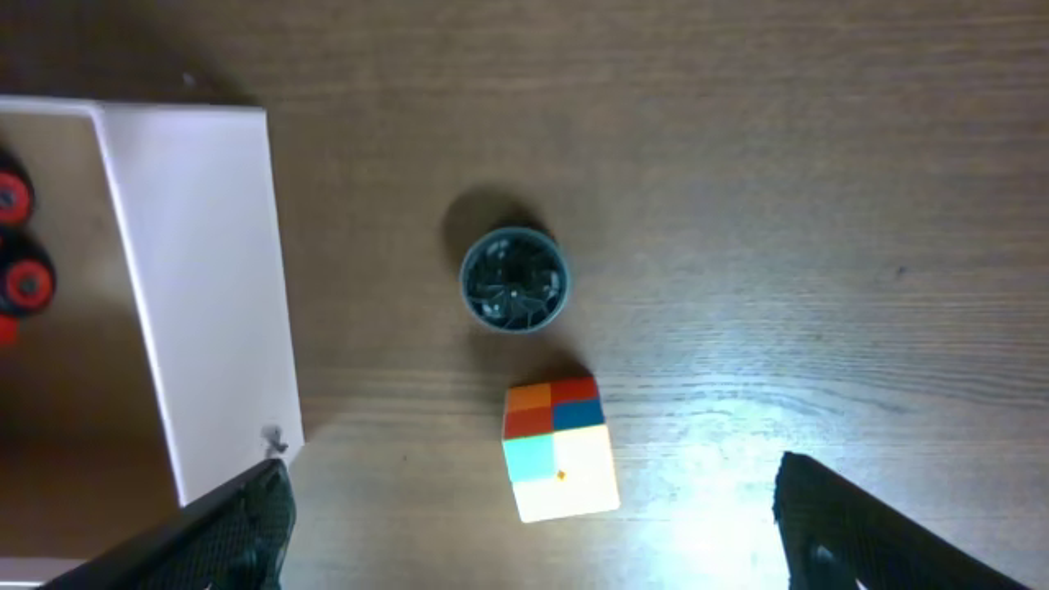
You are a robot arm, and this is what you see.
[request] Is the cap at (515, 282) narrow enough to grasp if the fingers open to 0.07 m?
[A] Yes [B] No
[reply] [A] Yes
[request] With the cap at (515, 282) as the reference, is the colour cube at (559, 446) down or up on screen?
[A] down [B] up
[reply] [A] down
